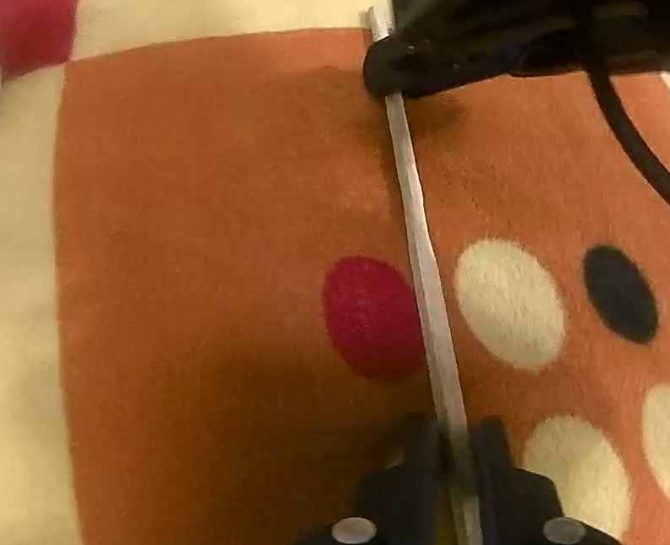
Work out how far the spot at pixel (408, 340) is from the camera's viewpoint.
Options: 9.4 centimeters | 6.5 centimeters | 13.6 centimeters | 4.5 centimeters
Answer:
13.6 centimeters
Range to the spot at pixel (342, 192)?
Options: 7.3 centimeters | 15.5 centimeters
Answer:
15.5 centimeters
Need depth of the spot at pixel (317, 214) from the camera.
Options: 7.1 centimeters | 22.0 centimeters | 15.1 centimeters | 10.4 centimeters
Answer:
15.1 centimeters
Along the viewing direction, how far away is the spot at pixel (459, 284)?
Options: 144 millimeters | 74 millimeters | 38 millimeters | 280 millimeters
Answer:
144 millimeters
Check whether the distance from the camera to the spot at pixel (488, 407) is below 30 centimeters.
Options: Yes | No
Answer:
Yes
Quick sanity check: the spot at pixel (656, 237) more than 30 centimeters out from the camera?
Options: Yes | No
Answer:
No
